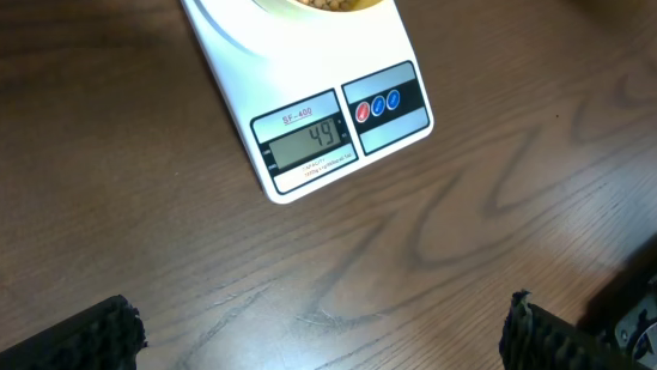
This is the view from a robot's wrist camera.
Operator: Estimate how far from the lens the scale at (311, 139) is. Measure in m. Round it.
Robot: Estimated at 0.27 m.
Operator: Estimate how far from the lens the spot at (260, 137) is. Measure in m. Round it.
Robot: Estimated at 0.26 m.
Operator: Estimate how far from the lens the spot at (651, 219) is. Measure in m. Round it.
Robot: Estimated at 0.45 m.
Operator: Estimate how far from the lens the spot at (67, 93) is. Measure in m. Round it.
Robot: Estimated at 0.23 m.
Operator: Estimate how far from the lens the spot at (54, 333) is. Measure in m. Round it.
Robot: Estimated at 0.07 m.
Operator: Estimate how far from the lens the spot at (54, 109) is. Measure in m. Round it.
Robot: Estimated at 0.23 m.
